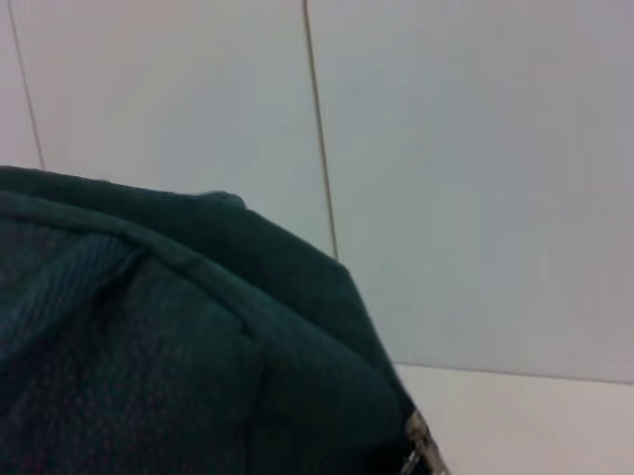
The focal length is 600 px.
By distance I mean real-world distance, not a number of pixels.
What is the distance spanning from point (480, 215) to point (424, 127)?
0.244 ft

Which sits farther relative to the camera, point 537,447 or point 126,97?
point 126,97

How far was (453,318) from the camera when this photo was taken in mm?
455

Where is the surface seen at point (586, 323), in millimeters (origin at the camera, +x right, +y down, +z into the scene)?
(178, 57, 409)

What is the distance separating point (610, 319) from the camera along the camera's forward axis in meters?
0.400

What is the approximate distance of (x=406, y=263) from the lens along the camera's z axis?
463 mm

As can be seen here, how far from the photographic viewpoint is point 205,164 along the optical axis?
1.777 feet

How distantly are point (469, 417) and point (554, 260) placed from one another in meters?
0.120

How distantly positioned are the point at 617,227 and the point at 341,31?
9.21 inches

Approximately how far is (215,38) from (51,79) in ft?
0.738

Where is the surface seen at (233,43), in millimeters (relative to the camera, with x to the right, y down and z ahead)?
(-74, -161, 494)

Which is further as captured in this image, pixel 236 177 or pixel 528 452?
pixel 236 177

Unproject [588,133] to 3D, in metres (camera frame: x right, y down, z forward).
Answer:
(0.166, -0.067, 0.378)

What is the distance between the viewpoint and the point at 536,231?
40.9 centimetres

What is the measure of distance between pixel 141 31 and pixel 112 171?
14.5 cm

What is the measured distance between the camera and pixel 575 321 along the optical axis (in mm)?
412

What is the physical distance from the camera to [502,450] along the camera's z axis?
362 millimetres

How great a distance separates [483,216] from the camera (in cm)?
42.4

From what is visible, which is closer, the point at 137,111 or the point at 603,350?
the point at 603,350

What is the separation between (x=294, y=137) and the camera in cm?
48.6

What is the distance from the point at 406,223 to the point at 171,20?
270mm
